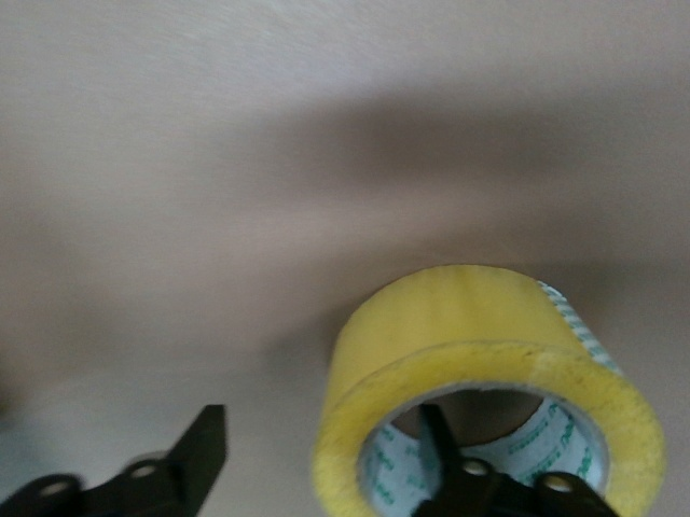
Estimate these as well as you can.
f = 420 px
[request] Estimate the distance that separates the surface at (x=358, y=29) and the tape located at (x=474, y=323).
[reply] Roughly 8.9 cm in a straight line.
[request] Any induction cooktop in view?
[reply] nope
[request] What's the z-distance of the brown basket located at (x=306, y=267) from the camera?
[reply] The camera can't see the brown basket from here.
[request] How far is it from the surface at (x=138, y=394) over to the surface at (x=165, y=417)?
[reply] Roughly 1.5 cm.
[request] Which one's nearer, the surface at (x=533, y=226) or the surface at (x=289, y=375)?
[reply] Should be the surface at (x=533, y=226).
